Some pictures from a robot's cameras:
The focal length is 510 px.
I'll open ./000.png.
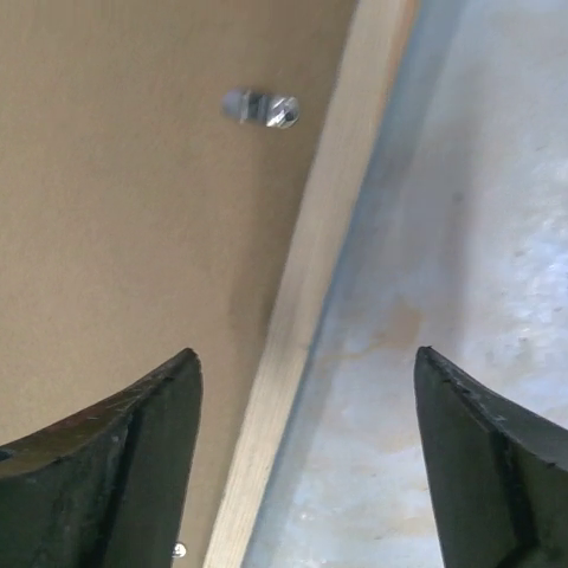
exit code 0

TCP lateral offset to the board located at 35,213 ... 98 millimeters to the left
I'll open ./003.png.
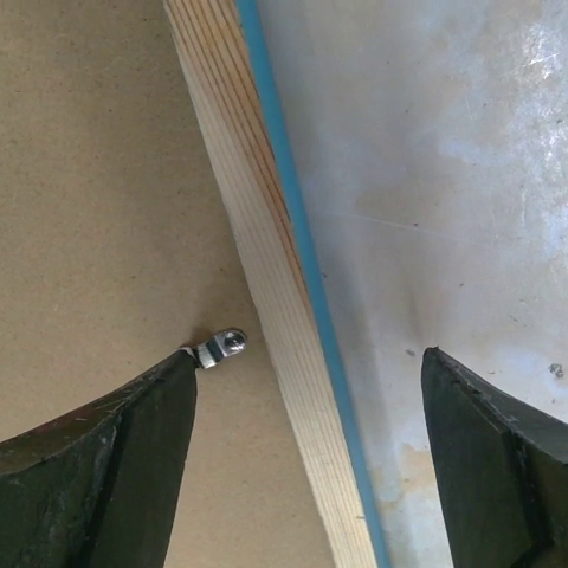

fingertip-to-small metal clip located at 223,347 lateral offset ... 27 millimeters to the left
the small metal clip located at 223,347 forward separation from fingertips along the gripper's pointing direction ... 9 millimeters
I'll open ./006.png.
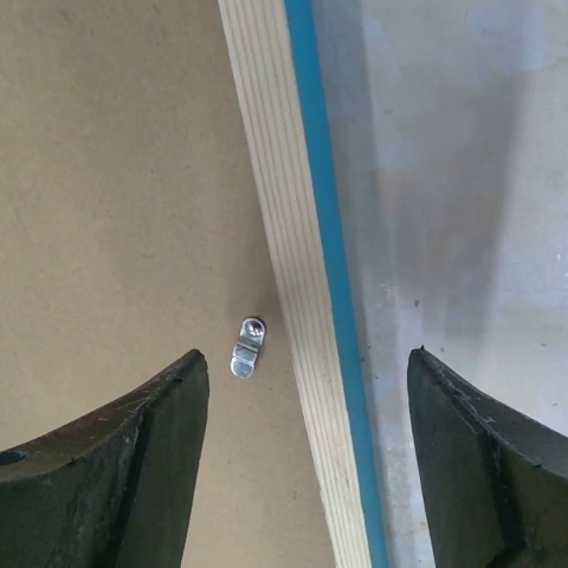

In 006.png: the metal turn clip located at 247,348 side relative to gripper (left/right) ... Left
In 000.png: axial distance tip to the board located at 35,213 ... 56 millimeters
